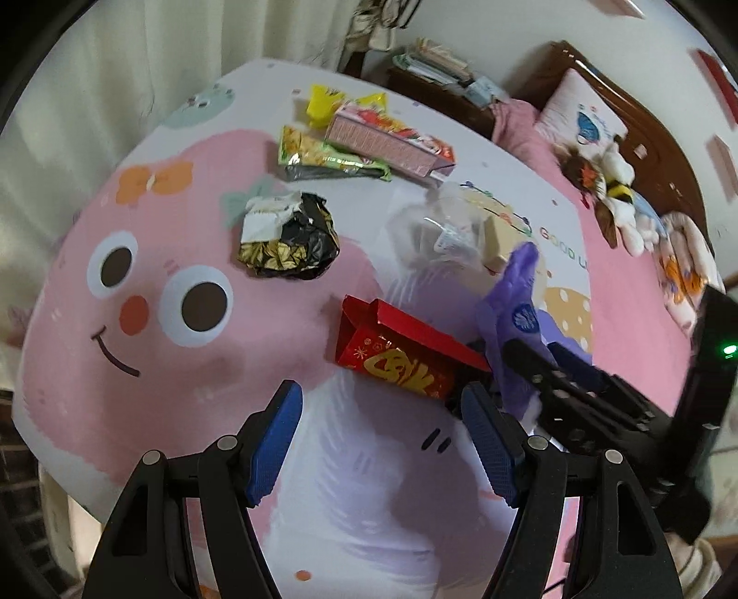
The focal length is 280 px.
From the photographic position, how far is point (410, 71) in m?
0.792

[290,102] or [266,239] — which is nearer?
[266,239]

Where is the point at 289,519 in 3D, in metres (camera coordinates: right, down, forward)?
(-0.069, 0.157, 0.167)

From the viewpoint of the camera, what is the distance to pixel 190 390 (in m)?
0.177

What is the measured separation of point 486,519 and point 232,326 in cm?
28.7

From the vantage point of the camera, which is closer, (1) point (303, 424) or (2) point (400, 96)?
(1) point (303, 424)

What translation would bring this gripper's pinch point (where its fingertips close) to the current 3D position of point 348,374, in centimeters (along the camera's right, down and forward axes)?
(-2.4, 1.3, 8.8)

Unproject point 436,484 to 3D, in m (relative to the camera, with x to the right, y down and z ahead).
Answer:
(0.047, 0.145, 0.209)

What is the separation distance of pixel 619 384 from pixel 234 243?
12.93 inches

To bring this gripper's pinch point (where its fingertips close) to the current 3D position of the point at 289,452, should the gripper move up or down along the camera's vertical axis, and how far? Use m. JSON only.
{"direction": "down", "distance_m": 0.068}

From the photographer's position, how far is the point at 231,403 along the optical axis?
0.184 metres

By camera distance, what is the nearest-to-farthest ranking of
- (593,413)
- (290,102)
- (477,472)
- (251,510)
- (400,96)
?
(593,413) < (251,510) < (477,472) < (290,102) < (400,96)

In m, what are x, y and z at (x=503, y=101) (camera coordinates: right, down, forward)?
(0.516, -0.886, 0.870)

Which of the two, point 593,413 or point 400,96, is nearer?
point 593,413

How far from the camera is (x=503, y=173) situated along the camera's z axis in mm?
379

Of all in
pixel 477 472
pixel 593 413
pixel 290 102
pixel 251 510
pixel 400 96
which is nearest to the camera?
pixel 593 413

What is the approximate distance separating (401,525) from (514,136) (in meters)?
1.122

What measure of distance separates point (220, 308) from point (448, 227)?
213 mm

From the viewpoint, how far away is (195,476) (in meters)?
0.062

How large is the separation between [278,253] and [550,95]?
1370mm

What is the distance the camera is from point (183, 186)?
0.729ft

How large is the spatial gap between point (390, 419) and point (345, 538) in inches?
4.29

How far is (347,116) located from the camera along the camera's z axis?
0.778 feet

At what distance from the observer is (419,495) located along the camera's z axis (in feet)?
0.662

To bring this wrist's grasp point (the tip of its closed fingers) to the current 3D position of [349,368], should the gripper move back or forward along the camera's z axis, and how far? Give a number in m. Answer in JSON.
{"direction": "forward", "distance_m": 0.089}

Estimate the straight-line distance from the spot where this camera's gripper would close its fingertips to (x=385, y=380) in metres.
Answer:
0.097

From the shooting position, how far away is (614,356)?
567 millimetres
